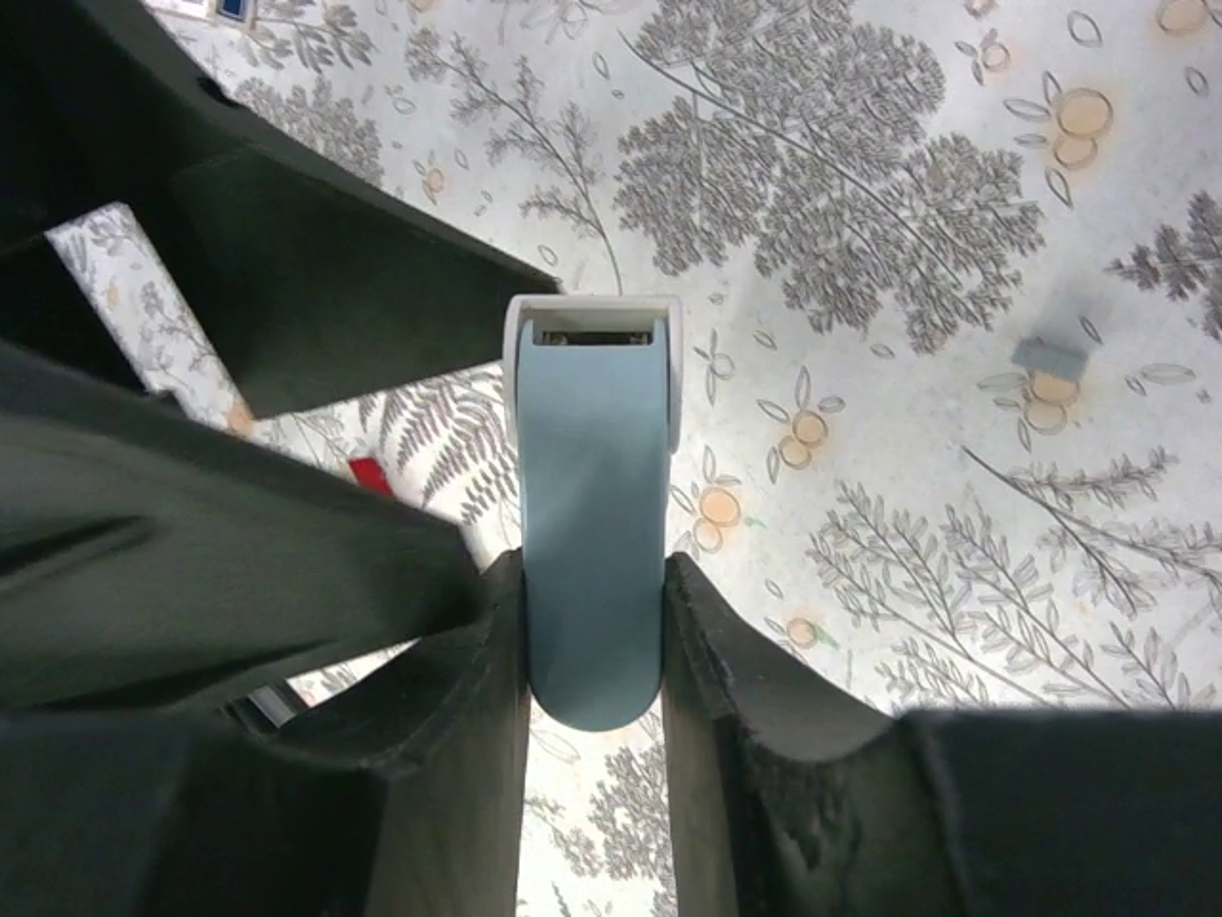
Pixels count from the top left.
the light-blue stapler tip-to-tip length: 7 centimetres.
the light-blue stapler width: 2 centimetres.
the light-blue stapler vs the floral tablecloth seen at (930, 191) farther: The floral tablecloth.
